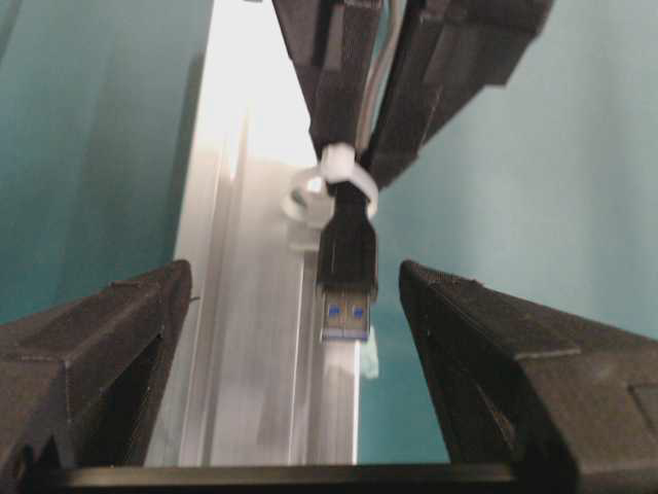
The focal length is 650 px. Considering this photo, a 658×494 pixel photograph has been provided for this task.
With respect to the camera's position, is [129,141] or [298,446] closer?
[298,446]

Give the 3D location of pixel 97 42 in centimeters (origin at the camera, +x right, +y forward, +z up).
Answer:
(-8.6, 25.6, 7.8)

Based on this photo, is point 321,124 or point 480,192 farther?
point 480,192

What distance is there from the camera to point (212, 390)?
0.653ft

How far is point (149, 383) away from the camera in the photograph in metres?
0.126

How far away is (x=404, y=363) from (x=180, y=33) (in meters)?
0.155

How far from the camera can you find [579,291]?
0.230 meters

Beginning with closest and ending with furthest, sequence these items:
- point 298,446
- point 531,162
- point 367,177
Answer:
point 367,177 < point 298,446 < point 531,162

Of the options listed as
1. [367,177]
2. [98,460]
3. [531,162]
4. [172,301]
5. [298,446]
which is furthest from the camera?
[531,162]

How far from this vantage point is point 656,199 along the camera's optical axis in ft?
0.805

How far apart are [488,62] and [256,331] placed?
0.113 metres

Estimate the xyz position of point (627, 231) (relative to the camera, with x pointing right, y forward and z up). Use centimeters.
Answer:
(11.4, 24.0, 0.4)

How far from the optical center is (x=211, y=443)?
0.635ft

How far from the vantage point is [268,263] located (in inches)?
8.40

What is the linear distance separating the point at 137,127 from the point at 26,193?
46mm

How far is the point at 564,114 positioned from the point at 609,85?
0.025 metres

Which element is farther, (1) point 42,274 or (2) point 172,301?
(1) point 42,274

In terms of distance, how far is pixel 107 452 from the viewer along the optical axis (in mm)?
114

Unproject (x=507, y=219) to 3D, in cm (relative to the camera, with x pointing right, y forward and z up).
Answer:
(7.0, 23.9, 0.8)

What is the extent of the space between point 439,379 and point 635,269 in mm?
135

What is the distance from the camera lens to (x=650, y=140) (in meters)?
0.255

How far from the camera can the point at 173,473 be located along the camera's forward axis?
74 millimetres

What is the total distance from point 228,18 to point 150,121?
0.049 meters
